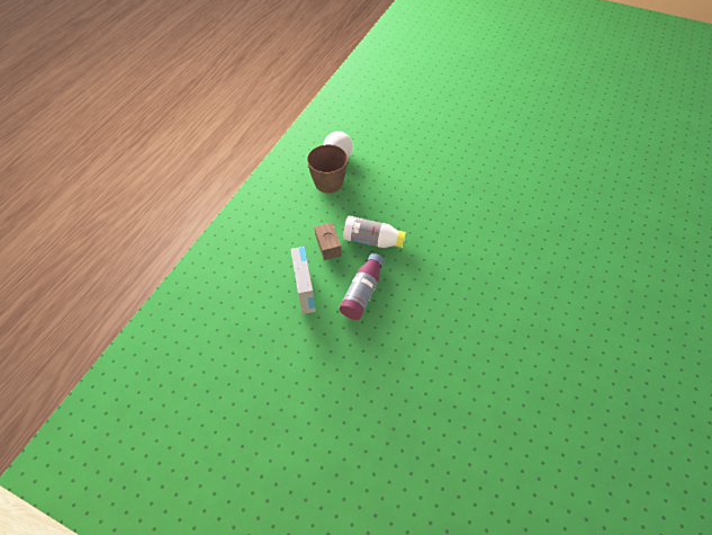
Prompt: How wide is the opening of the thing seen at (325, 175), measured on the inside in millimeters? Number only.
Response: 80

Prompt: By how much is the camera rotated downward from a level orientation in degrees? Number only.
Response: 56

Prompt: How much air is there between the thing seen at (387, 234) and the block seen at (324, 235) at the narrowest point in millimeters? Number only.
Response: 12

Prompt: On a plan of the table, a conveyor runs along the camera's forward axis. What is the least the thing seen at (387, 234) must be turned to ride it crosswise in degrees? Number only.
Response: 15

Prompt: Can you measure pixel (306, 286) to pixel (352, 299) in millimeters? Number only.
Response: 84

